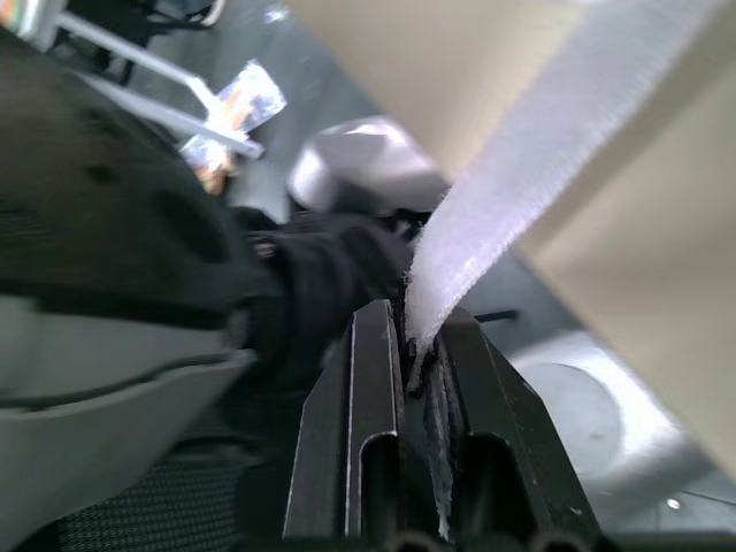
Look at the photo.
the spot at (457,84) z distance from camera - 14.4 cm
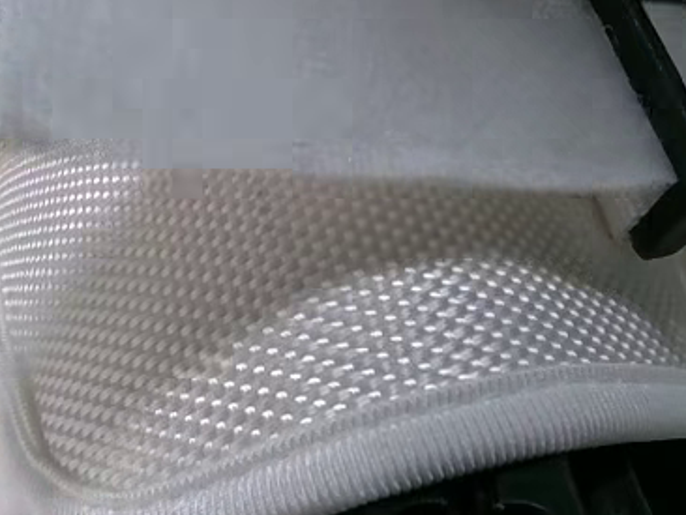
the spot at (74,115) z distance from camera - 6.0 cm
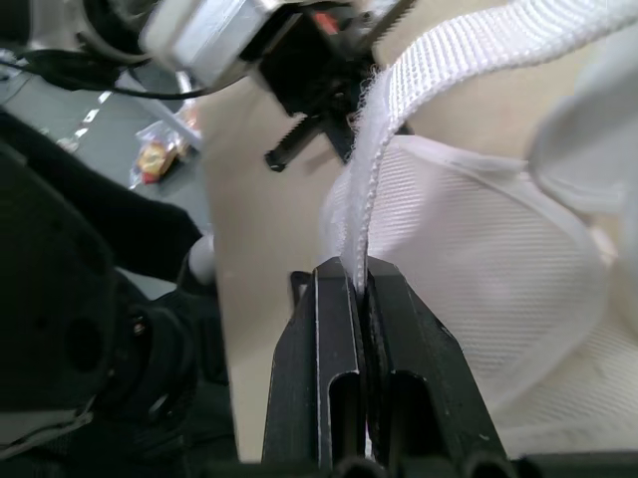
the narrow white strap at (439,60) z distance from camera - 7.4 cm
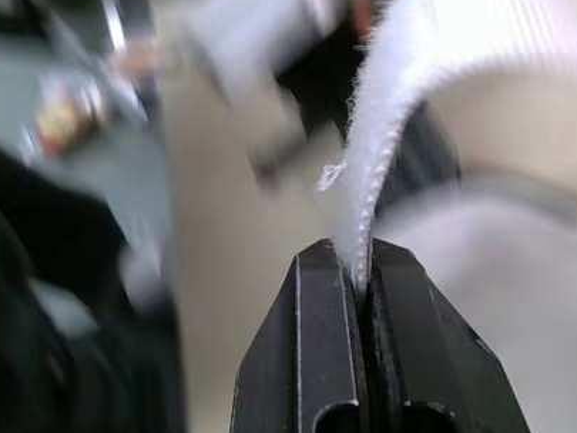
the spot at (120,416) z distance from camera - 34.6 cm
